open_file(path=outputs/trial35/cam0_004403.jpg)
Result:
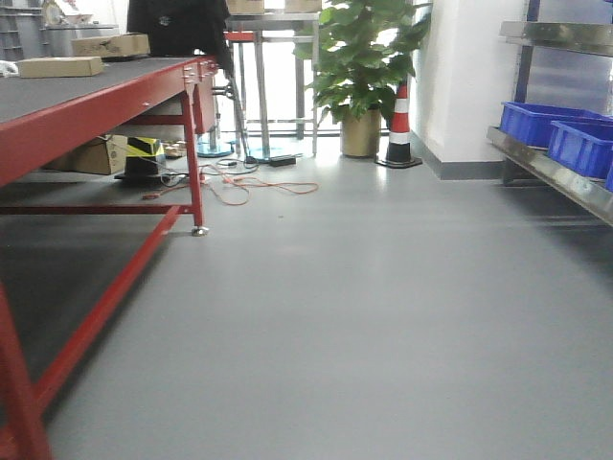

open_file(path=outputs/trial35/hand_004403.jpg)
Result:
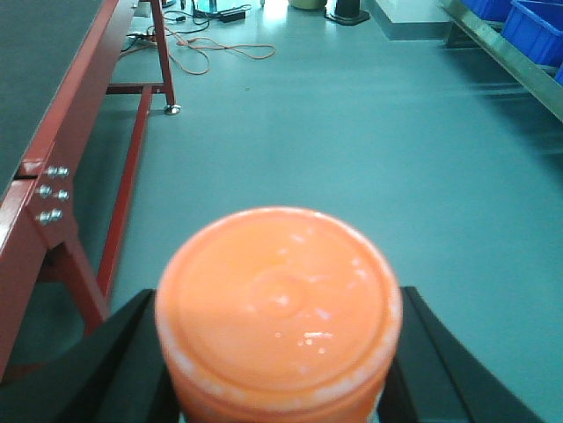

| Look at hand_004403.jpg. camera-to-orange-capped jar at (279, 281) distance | 0.3 ft. |
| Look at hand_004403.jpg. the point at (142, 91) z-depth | 6.4 ft. |
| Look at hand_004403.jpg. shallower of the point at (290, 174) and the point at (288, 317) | The point at (288, 317). |
